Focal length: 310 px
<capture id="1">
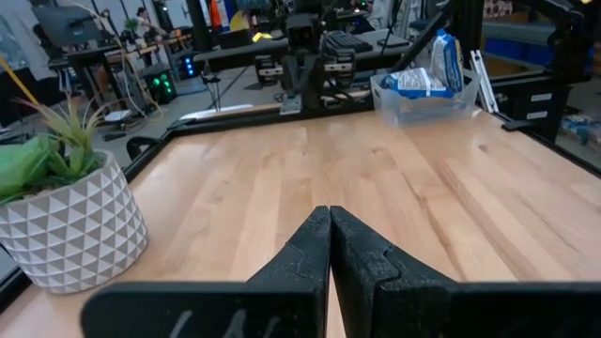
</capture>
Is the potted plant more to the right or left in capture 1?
left
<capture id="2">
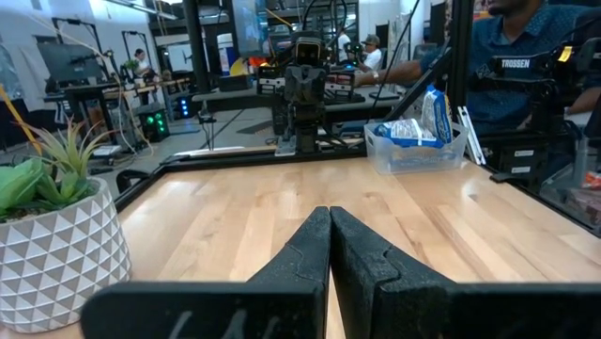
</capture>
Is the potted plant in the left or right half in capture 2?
left
